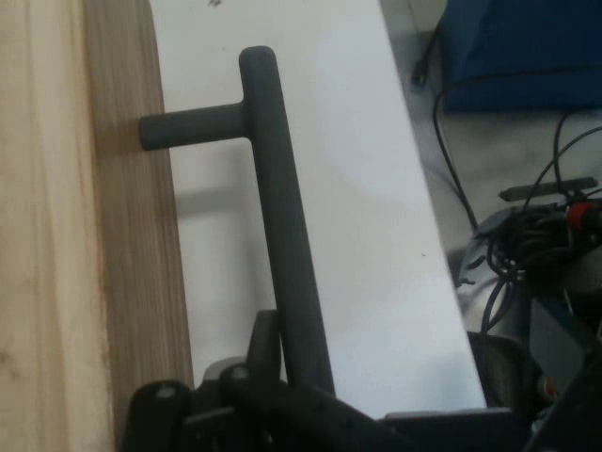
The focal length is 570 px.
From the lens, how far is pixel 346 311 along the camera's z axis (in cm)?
26.0

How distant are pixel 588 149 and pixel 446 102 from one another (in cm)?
23.5

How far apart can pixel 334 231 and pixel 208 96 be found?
0.319 ft

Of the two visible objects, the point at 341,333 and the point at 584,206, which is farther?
the point at 584,206

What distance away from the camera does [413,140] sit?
0.939 ft

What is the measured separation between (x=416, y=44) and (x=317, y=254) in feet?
2.629

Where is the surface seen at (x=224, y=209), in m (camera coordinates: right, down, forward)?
(-0.038, -0.008, 0.276)

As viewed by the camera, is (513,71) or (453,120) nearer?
(513,71)

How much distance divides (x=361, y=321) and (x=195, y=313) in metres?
0.076

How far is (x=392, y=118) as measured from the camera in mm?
289

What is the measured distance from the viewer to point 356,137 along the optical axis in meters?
0.286

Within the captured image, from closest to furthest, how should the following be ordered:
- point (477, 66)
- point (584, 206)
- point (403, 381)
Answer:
point (403, 381)
point (584, 206)
point (477, 66)

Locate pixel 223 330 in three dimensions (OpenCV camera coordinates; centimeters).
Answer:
(-3.6, 4.8, 25.8)

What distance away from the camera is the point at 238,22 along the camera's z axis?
0.308 meters

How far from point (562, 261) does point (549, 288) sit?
3.8 cm

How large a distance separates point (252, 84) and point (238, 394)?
0.126 meters

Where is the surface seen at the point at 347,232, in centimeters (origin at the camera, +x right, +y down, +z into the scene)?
(2.2, 0.3, 27.1)

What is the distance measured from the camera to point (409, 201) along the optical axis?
0.904 ft

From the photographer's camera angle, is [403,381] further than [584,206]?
No

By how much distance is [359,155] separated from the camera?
28.3cm

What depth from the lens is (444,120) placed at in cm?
92.6

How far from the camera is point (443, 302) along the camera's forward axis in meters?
0.261

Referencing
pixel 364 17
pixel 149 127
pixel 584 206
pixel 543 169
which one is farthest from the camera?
pixel 543 169
